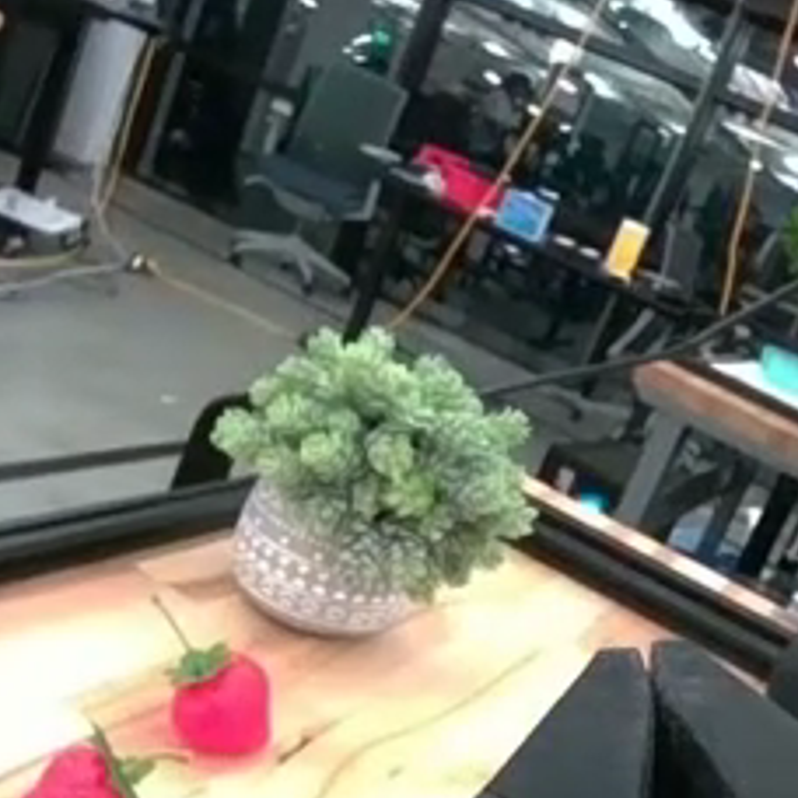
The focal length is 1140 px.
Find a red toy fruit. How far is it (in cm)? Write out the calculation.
Location: (218, 712)
Edges: (173, 681), (264, 668)
Apparent size = sqrt((264 - 173)^2 + (681 - 668)^2) = 92 px
Actual size: about 3.4 cm
Distance = focal length * actual size / apparent size = 1140 * 3.4 / 92 = 42.1 cm
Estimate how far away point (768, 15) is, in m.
4.416
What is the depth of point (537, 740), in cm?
8.4
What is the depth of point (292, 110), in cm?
475.8
